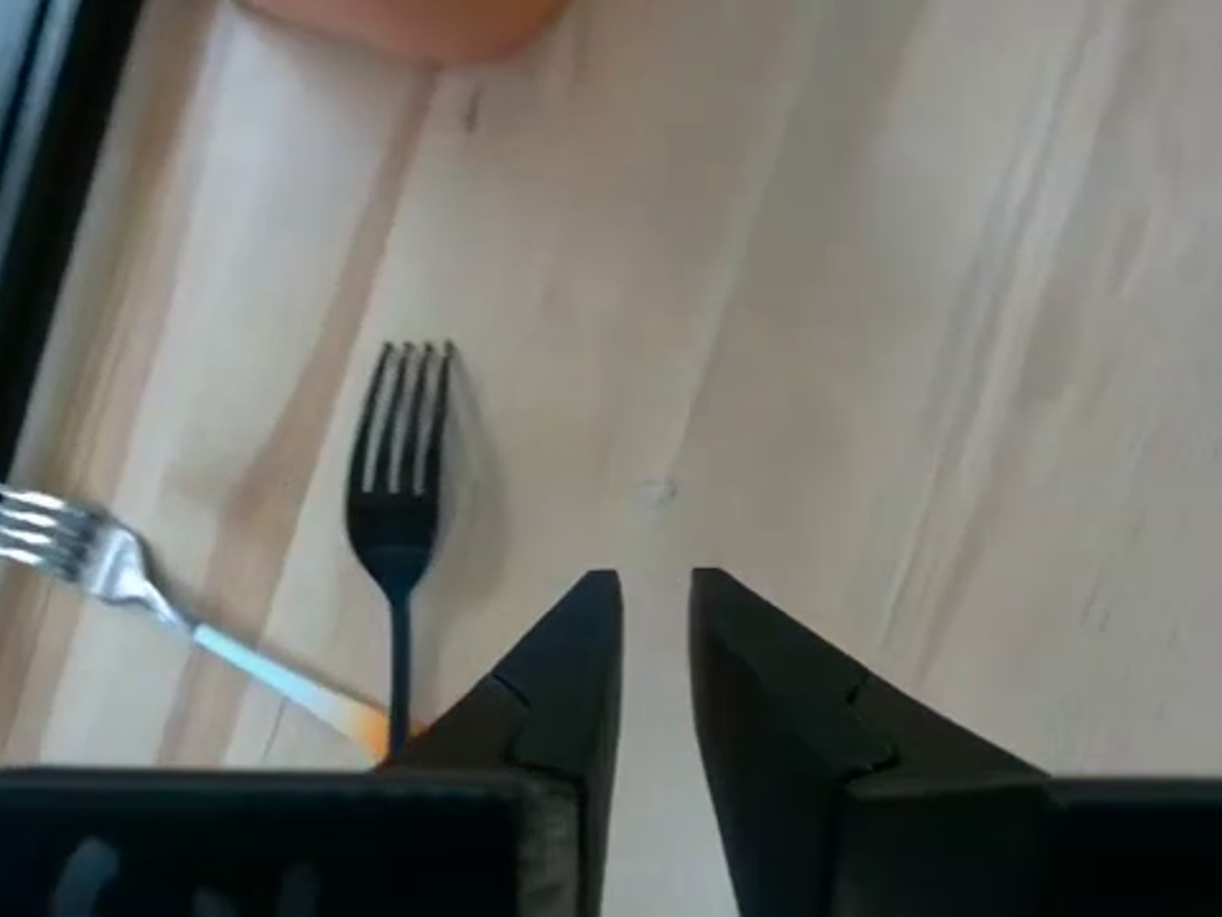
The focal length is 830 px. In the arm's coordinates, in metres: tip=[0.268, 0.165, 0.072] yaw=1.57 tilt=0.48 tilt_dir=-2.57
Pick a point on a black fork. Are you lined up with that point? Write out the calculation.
Black fork: at (393, 485)
Where the gripper would land: (731, 567)
Gap right in the picture ≈ -0.080 m
Gap up in the picture ≈ 0.020 m
Picture right, in the arm's axes = (cos(yaw), sin(yaw)) = (cos(1.57), sin(1.57)) = (0.001, 1.000)
Picture up, in the arm's axes = (-sin(yaw), cos(yaw)) = (-1.000, 0.001)
Move = gap right × picture right + gap up × picture up = -0.080 × (0.001, 1.000) + 0.020 × (-1.000, 0.001) = (-0.020, -0.080) m
Target = tip + move = (0.268, 0.165) + (-0.020, -0.080) = (0.248, 0.085) m
Length of the move = √((-0.020)² + (-0.080)²) = 0.082 m
Lined up (within 0.02 m)? 0.082 ≥ 0.02, so no
